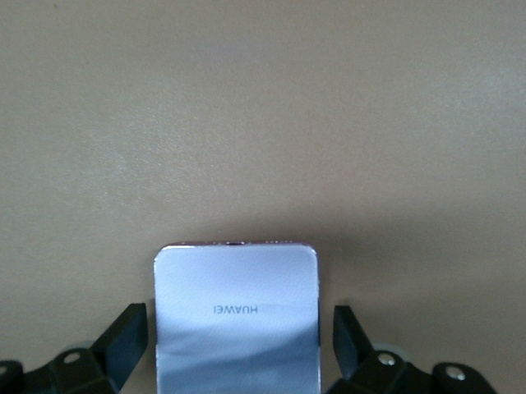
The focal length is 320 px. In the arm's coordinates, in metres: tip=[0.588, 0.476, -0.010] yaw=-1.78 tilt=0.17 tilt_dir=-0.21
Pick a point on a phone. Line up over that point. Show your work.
Phone: at (236, 287)
Where the gripper would land: (244, 313)
Error right in the picture ≈ -0.002 m
Error up in the picture ≈ 0.019 m
Picture right, in the arm's axes = (cos(yaw), sin(yaw)) = (cos(-1.78), sin(-1.78)) = (-0.208, -0.978)
Picture up, in the arm's axes = (-sin(yaw), cos(yaw)) = (0.978, -0.208)
Move = error right × picture right + error up × picture up = -0.002 × (-0.208, -0.978) + 0.019 × (0.978, -0.208) = (0.019, -0.002) m
Goal = tip + move = (0.588, 0.476) + (0.019, -0.002) = (0.607, 0.474) m
Length of the move = √(0.019² + (-0.002)²) = 0.019 m
Lined up to begin with (within 0.02 m)? 0.019 < 0.02, so yes
